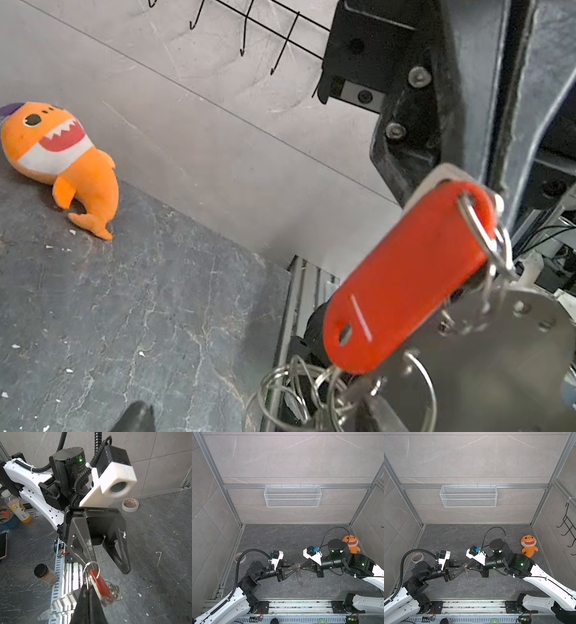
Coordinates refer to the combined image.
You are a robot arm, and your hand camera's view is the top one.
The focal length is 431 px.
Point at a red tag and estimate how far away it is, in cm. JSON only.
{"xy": [407, 276], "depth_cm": 9.3}
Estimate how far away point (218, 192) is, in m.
0.809
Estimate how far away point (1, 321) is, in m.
0.439
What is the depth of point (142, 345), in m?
0.492
